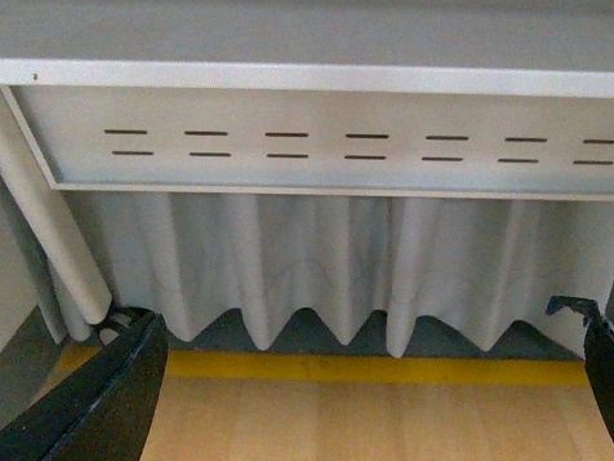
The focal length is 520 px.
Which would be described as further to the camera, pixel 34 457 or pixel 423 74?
pixel 423 74

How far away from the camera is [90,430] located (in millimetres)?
75

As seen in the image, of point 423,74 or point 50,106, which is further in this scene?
point 50,106

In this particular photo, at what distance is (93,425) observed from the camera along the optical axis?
75 mm

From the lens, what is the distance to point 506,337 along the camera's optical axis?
845mm

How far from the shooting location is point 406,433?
0.747m

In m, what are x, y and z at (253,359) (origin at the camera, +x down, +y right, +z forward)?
(0.212, -0.088, 0.860)

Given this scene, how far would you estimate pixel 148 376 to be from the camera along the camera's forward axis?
9.2cm

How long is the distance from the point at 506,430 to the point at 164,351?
2.529 ft

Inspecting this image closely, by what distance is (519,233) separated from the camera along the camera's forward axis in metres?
0.720

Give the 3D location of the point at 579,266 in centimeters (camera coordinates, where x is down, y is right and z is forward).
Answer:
(5.1, 38.3, 71.3)

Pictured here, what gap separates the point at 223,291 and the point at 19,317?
28.8 cm

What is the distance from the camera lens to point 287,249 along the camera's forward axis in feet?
2.488

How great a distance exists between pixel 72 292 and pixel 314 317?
14.30 inches

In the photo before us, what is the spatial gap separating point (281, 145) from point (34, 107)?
0.840ft

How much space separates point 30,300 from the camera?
0.767m

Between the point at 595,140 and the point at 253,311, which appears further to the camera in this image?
the point at 253,311

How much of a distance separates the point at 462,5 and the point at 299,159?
0.240 m

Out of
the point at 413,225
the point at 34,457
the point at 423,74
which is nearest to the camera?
the point at 34,457

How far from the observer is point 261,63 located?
39.8 cm

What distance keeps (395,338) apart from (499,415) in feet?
0.620

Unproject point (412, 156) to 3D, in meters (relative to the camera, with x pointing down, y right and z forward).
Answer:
(-0.085, 0.122, 0.591)

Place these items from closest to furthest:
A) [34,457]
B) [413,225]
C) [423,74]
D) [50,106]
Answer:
[34,457] → [423,74] → [50,106] → [413,225]
